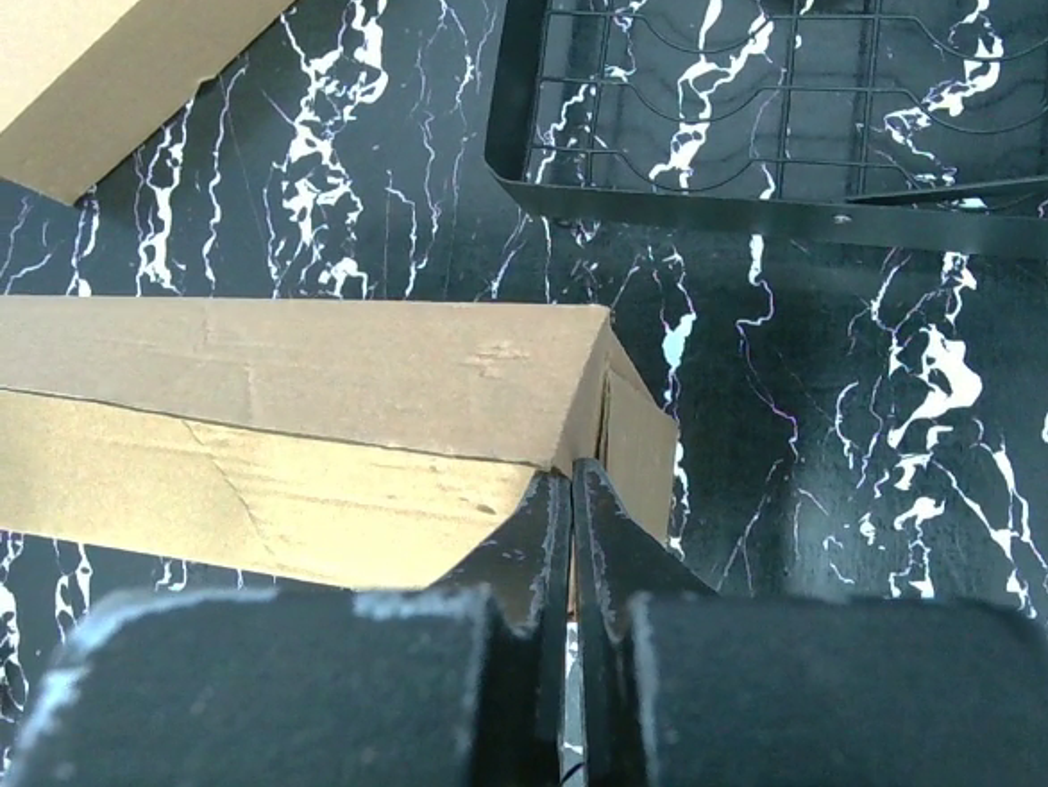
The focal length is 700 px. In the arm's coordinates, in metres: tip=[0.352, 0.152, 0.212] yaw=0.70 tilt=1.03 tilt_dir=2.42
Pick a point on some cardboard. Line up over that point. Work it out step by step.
Cardboard: at (113, 31)
Going straight down, the gripper lands at: (571, 474)
Offset right in the image ≈ -0.286 m
Offset up in the image ≈ 0.241 m
Image right, in the arm's axes = (cos(yaw), sin(yaw)) = (cos(0.70), sin(0.70)) = (0.765, 0.644)
Image up, in the arm's axes = (-sin(yaw), cos(yaw)) = (-0.644, 0.765)
Move = offset right * image right + offset up * image up = -0.286 * (0.765, 0.644) + 0.241 * (-0.644, 0.765) = (-0.374, 0.000) m
Target = tip + move = (0.352, 0.152) + (-0.374, 0.000) = (-0.022, 0.152) m
Length of the move = sqrt((-0.374)^2 + 0.000^2) = 0.374 m
Lined up before the move (within 0.02 m)? 0.374 >= 0.02, so no
